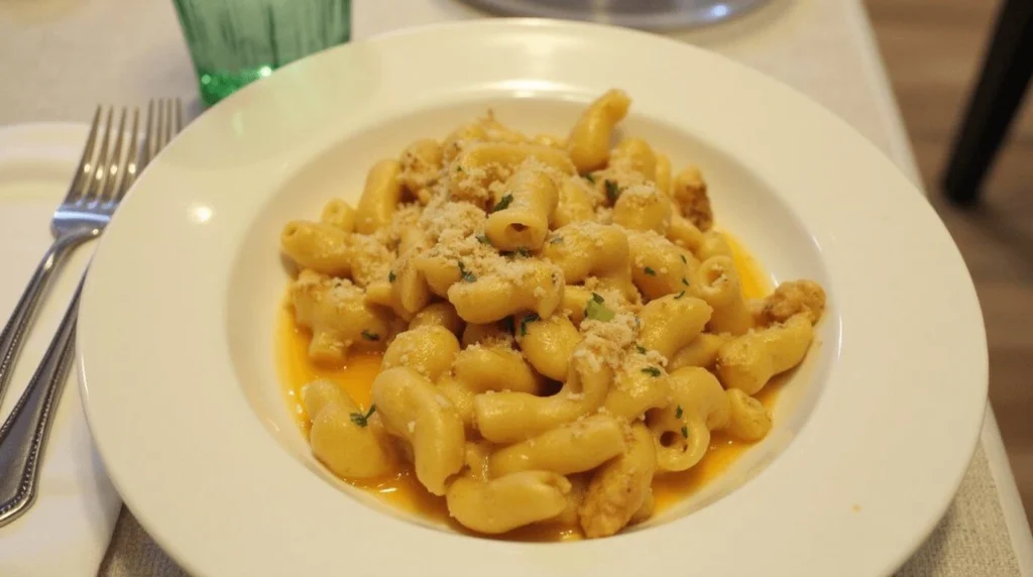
From the viewpoint of this photo, the corkscrew pasta piece seen at (543, 409) is 38 centimetres away.
The fork tine seen at (85, 162) and the point at (620, 469) sit about 23 centimetres from each other.
In the real scene, the cavatappi pasta seen at (537, 325) and the corkscrew pasta piece seen at (543, 409) are separated by 3 centimetres, point to point.
The distance between the lens and the cavatappi pasta seen at (537, 325) is 39 centimetres.
